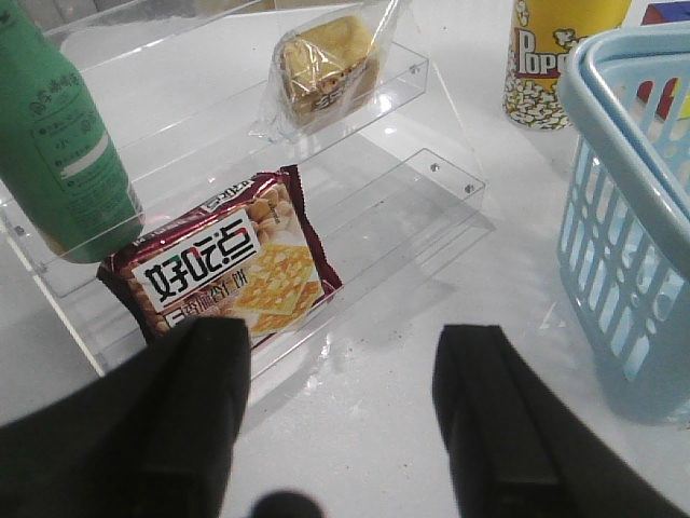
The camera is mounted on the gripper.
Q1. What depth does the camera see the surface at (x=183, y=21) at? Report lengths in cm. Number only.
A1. 37.9

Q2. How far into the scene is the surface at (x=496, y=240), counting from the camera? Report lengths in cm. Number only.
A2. 47.9

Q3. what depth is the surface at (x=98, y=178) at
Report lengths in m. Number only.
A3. 0.320

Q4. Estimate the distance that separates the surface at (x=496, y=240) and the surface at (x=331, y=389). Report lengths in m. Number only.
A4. 0.204

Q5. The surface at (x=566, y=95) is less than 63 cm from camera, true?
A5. yes

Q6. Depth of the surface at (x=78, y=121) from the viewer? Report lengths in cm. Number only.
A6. 29.3

